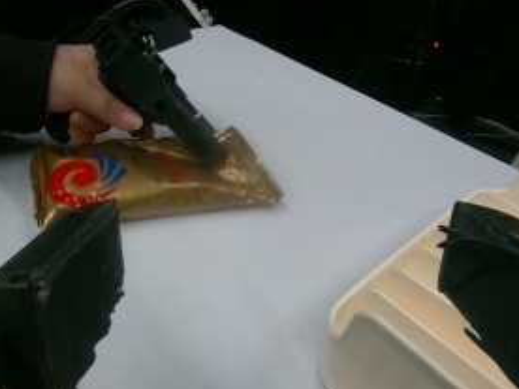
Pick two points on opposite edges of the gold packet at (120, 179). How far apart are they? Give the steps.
Real span ~ 18.3 cm
Edge pixels: (32, 187), (264, 166)
Apparent span = sqrt((264 - 32)**2 + (187 - 166)**2) = 233 px
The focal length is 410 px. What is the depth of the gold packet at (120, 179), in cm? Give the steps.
Depth = focal length * real span / apparent span = 410 * 18.3 / 233 = 32.2 cm
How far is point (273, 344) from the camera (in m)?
0.26
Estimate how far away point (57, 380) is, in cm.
6.8
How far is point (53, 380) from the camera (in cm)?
6.7
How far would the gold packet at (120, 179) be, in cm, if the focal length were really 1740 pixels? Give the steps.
Depth = focal length * real span / apparent span = 1740 * 18.3 / 233 = 136.7 cm
